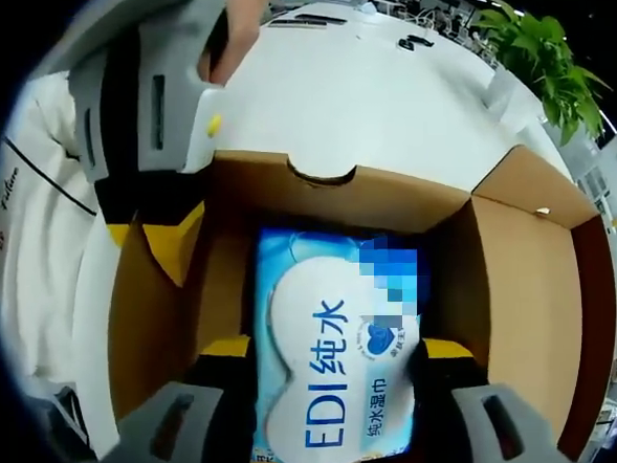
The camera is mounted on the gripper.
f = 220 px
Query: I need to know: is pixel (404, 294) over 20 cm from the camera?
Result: nope
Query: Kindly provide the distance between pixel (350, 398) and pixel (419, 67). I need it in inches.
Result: My estimate is 23.1 in.
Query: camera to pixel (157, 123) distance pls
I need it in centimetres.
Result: Around 5.2 cm.
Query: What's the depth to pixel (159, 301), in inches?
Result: I'd say 3.6 in.
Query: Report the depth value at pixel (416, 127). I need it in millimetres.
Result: Estimated at 246 mm.
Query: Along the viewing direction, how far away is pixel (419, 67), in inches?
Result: It's about 14.1 in away.
